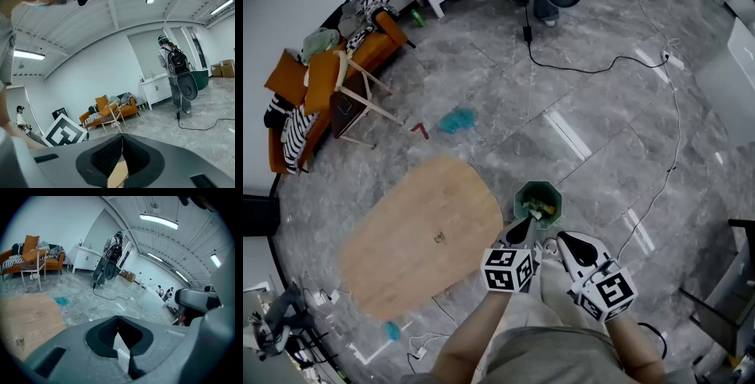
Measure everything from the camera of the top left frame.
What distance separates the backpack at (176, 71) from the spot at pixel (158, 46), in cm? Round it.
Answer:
They're about 177 centimeters apart.
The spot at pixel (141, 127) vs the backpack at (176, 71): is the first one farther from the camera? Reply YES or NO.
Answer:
YES
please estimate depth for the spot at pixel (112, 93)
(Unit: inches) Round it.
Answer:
It's 95 inches away.
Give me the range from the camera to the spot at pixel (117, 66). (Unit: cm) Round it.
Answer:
Maybe 229 centimeters.
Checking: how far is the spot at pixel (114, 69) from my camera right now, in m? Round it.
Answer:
Approximately 2.31 meters.
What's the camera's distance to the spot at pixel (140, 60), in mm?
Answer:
Maybe 2216 millimeters.
